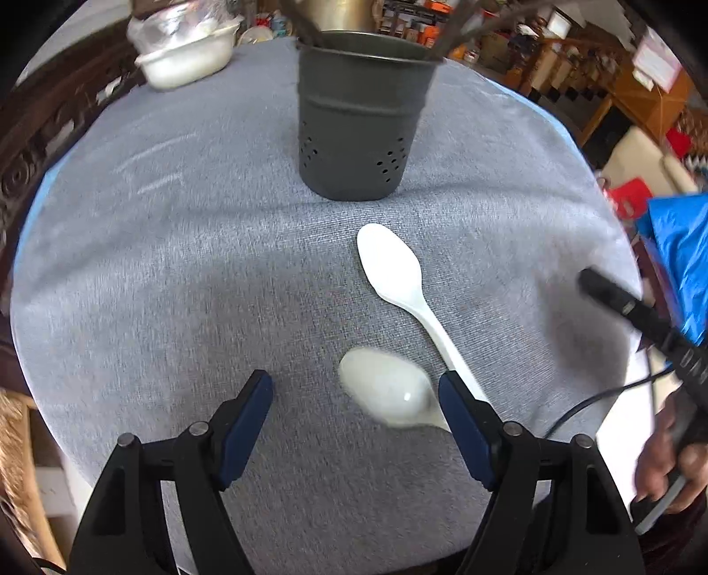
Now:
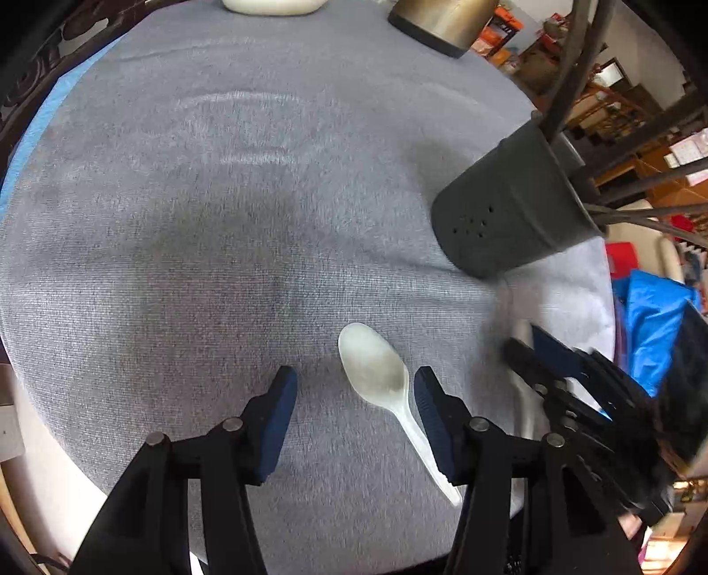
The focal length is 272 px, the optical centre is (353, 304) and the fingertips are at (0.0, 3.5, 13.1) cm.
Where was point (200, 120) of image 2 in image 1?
[130, 172]
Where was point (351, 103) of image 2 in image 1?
[238, 119]
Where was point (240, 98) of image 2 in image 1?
[156, 149]
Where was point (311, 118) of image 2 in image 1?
[203, 141]
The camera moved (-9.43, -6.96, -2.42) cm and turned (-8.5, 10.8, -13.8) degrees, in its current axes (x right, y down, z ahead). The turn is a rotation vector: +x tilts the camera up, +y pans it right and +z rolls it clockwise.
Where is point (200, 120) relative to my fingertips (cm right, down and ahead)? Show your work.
In image 1: (130, 172)
Lens distortion: too large to triangulate
Depth by eye ≈ 12.9 cm
Right of the camera ≈ -10.2 cm
Down from the camera ≈ -12.3 cm
Offset = (right, down, depth) - fingertips = (-10.2, -12.3, 12.9) - (0.0, 3.5, 13.1) = (-10.2, -15.8, -0.2) cm
Between the fingers? no
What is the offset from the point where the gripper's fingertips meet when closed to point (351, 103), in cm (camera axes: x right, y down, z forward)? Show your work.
In image 1: (238, 119)
Lens distortion: too large to triangulate
Depth by eye ≈ 17.6 cm
Right of the camera ≈ -0.1 cm
Down from the camera ≈ -16.2 cm
Offset = (right, down, depth) - fingertips = (-0.1, -16.2, 17.6) - (0.0, 3.5, 13.1) = (-0.1, -19.7, 4.5) cm
Between the fingers? no
